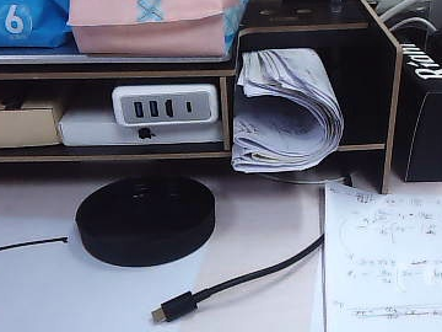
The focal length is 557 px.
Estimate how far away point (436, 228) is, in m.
0.413
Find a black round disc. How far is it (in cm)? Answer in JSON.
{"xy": [145, 219], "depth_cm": 40.7}
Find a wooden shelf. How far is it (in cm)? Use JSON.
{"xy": [113, 66], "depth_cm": 40.1}
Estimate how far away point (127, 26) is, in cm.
37.8
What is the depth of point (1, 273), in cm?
37.4
